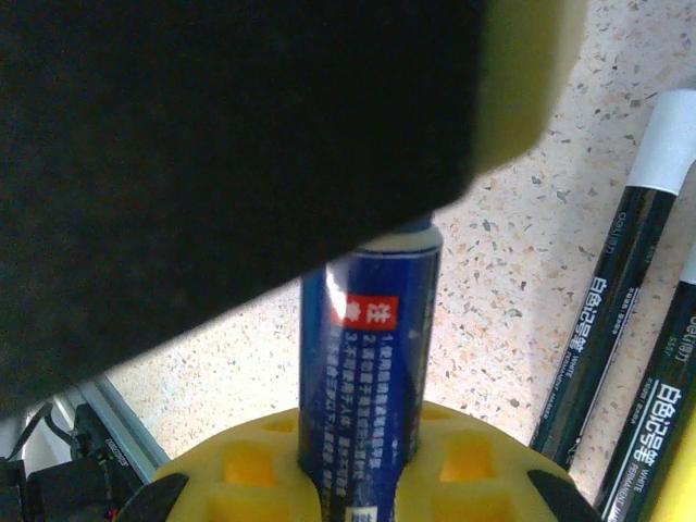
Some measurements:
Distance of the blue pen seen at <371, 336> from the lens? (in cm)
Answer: The blue pen seen at <371, 336> appears at a camera distance of 5.6 centimetres.
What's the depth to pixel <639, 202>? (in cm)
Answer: Measured from the camera, pixel <639, 202> is 13.6 centimetres away.
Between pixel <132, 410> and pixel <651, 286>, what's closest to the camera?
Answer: In the comparison between pixel <132, 410> and pixel <651, 286>, the closer to the camera is pixel <651, 286>.
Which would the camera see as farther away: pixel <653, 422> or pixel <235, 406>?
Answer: As for pixel <653, 422> and pixel <235, 406>, the farther away is pixel <235, 406>.
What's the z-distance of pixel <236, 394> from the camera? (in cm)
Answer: From where the picture was taken, pixel <236, 394> is about 29.7 centimetres away.
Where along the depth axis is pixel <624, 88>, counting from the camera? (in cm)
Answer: As far as I can tell, pixel <624, 88> is 15.1 centimetres from the camera.
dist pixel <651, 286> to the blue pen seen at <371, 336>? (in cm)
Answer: The estimated distance from the blue pen seen at <371, 336> to pixel <651, 286> is 13.4 centimetres.
